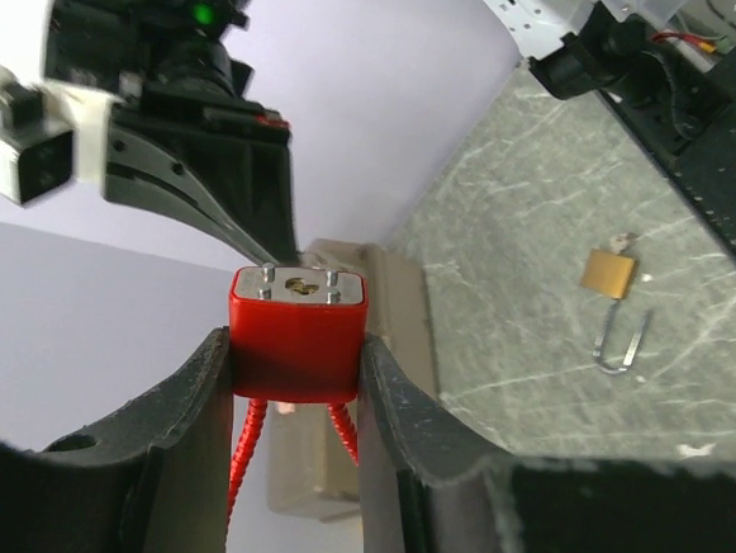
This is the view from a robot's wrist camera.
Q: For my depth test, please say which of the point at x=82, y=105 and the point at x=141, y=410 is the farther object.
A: The point at x=82, y=105 is farther.
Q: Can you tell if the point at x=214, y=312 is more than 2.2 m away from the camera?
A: no
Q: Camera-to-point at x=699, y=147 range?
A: Estimated at 0.575 m.
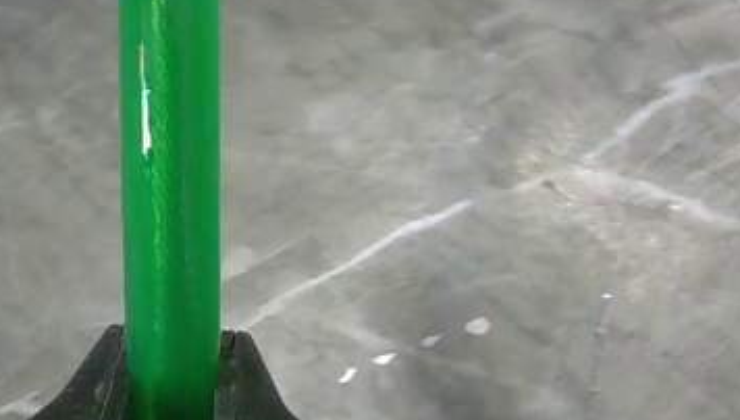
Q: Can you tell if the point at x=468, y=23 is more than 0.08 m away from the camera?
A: yes
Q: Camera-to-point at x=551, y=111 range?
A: Estimated at 0.185 m.
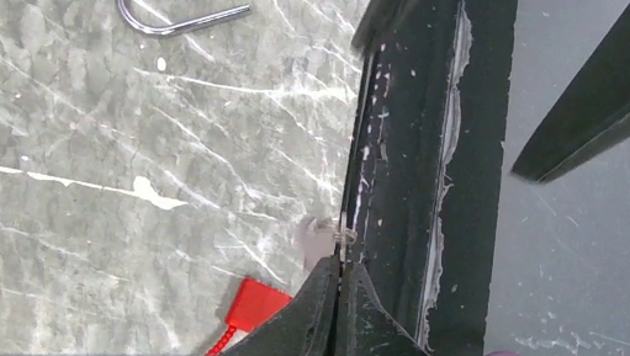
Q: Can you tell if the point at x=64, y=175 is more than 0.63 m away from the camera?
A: no
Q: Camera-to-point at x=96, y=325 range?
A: Estimated at 0.318 m.
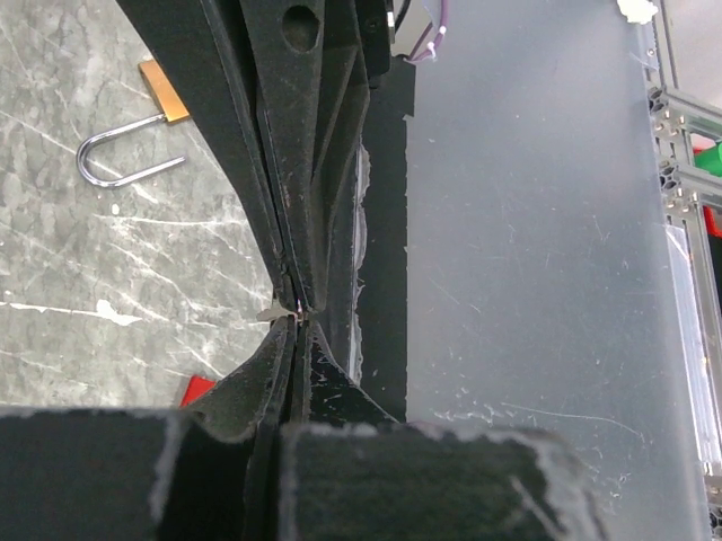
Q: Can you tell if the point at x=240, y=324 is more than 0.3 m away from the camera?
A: yes
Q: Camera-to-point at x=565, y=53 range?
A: Estimated at 0.661 m.
